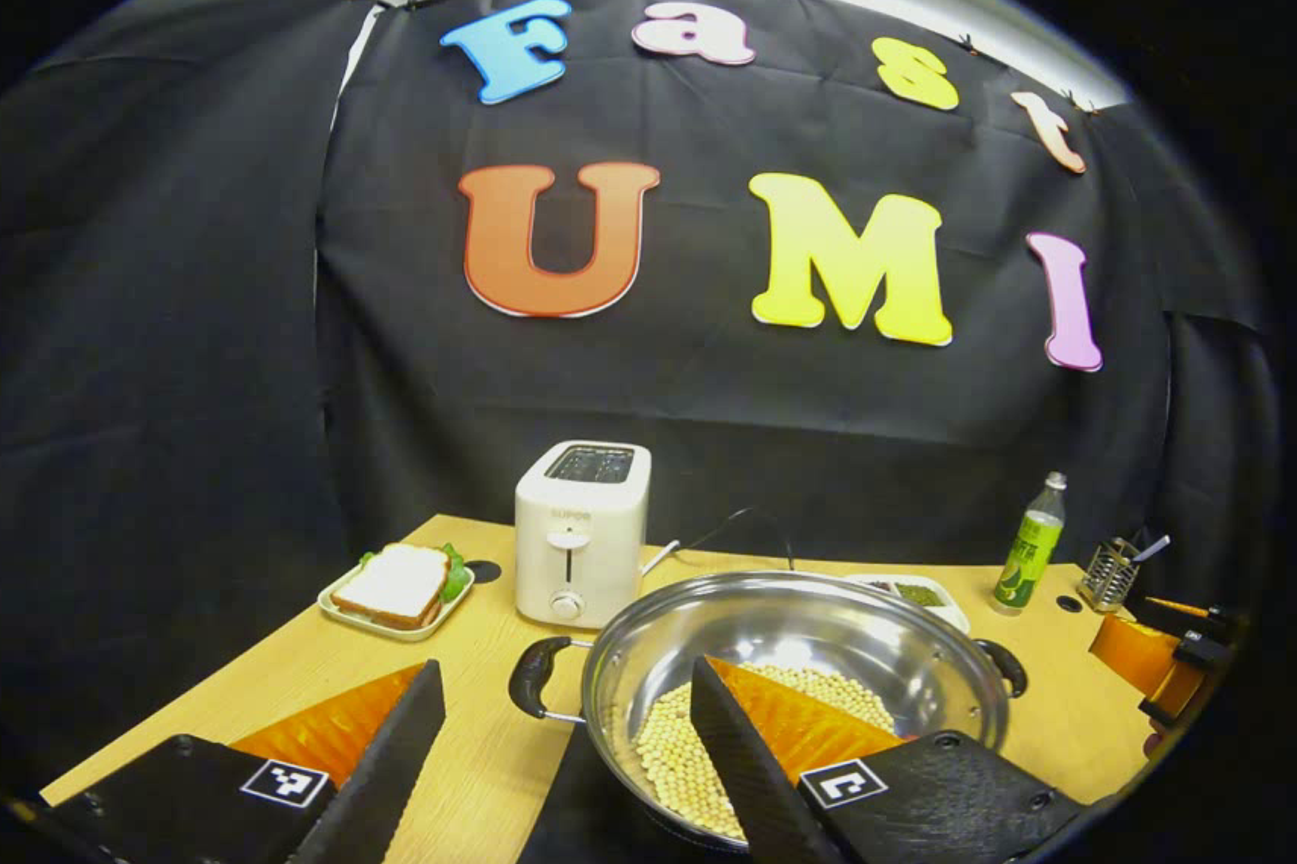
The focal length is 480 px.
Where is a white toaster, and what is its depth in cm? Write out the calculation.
Location: (587, 484)
Endpoints: (515, 527), (643, 539)
Size in the image = √((643 - 515)² + (539 - 527)²) = 129 px
Real size ≈ 11.5 cm
Depth = focal length × real size / size in the image = 480 × 11.5 / 129 = 42.8 cm
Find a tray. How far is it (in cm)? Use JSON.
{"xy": [405, 635], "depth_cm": 39.2}
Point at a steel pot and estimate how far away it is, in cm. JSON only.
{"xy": [755, 617], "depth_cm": 34.3}
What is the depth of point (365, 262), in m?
0.66
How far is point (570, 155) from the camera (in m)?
0.61
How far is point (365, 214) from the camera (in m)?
0.64
